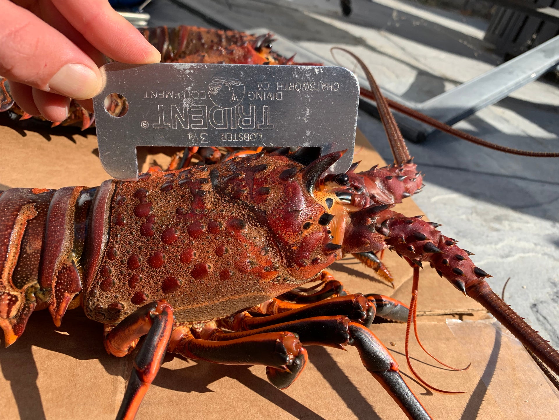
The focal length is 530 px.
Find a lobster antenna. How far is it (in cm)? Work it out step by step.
Position in the image: (408, 331)
Edges: (406, 259), (427, 387)
Size in pixels = √((427 - 406)² + (387 - 259)²) = 130 px
Physical size ≈ 6.0 cm
Depth = focal length × physical size / size in pixels = 530 × 6.0 / 130 = 24.5 cm
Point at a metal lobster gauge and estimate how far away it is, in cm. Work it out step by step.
Position in the image: (225, 110)
Edges: (95, 114), (357, 105)
Size in pixels = √((357 - 95)² + (114 - 105)²) = 262 px
Physical size ≈ 11.1 cm
Depth = focal length × physical size / size in pixels = 530 × 11.1 / 262 = 22.5 cm
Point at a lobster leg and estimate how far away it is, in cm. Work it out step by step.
Position in the image: (250, 353)
Edges: (170, 343), (306, 360)
Size in pixels = √((306 - 170)² + (360 - 343)²) = 137 px
Physical size ≈ 5.6 cm
Depth = focal length × physical size / size in pixels = 530 × 5.6 / 137 = 21.7 cm
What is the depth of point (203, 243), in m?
0.23
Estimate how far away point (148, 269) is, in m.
0.23
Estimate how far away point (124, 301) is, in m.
0.23
